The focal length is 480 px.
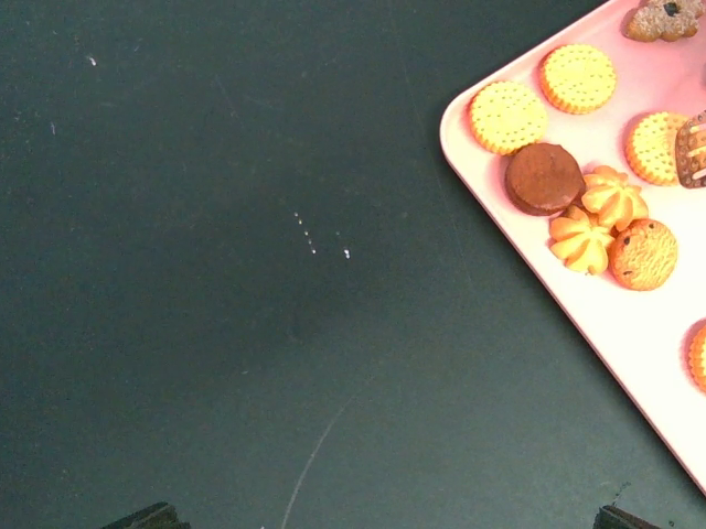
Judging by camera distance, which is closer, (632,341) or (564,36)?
(632,341)

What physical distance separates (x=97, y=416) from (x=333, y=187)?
0.20 meters

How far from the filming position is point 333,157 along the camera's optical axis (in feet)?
1.03

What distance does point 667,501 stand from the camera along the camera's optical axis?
0.814 feet

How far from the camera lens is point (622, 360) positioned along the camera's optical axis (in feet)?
0.87

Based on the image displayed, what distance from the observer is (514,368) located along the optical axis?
10.70 inches

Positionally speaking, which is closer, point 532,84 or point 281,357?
point 281,357

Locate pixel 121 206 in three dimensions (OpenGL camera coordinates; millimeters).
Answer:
(-148, 37, -318)

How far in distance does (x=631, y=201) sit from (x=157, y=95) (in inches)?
12.27

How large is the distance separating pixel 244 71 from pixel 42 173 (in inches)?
5.86

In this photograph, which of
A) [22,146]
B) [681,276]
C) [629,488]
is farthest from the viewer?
[22,146]

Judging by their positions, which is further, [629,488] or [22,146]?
[22,146]

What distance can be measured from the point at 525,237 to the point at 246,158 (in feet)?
0.60

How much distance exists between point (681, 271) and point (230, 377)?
0.28 meters

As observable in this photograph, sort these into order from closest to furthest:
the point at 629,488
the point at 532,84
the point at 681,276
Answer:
the point at 629,488 < the point at 681,276 < the point at 532,84

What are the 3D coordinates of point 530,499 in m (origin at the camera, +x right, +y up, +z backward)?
(0.097, -0.129, -0.255)

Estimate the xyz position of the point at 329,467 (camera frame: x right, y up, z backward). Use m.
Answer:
(-0.013, -0.114, -0.269)

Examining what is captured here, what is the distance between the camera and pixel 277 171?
31.4 centimetres

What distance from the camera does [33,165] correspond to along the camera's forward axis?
0.33 metres

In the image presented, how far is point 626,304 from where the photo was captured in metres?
0.27

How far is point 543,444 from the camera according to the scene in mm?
261

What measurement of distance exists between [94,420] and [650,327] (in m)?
0.33

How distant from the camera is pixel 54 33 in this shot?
35.4 cm
